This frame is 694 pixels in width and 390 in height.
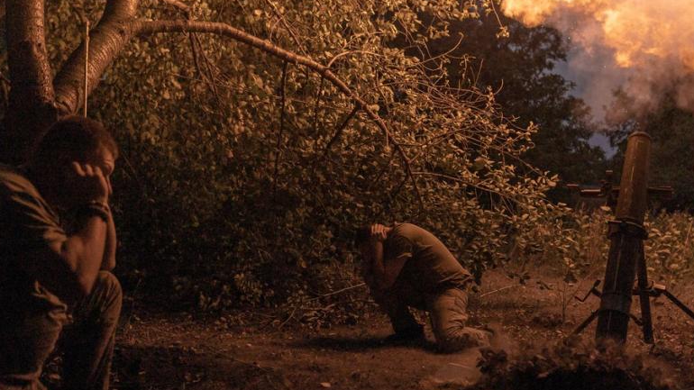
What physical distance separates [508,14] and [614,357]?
516 centimetres

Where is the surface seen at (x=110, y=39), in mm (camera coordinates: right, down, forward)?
(-1543, -1022, 5601)

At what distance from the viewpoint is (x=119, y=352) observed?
6.09m

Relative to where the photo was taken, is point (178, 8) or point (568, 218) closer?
point (178, 8)

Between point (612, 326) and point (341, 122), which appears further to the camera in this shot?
point (341, 122)

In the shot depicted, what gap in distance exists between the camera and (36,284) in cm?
302

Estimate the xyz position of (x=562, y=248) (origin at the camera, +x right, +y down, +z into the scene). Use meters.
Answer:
(2.33, 0.57, 8.86)

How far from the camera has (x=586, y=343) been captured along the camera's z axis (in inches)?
190

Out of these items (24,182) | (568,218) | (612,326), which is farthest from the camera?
(568,218)

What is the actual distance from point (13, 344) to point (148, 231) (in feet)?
19.6

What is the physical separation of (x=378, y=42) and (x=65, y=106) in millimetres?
4147

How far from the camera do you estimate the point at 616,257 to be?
18.7 ft

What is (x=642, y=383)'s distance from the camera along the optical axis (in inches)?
183

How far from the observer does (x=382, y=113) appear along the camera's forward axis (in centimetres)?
895

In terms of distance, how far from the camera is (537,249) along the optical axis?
30.3 ft

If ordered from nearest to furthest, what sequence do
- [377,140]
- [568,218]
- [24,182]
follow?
[24,182], [377,140], [568,218]

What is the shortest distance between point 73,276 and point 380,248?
4540mm

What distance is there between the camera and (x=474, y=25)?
74.6 ft

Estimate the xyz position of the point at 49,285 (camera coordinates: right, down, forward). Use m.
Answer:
(-1.04, 0.32, 3.02)

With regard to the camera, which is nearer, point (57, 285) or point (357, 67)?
point (57, 285)

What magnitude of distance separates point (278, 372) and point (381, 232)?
188 centimetres

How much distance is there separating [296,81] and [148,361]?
3797mm

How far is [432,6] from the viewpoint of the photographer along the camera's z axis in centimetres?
885
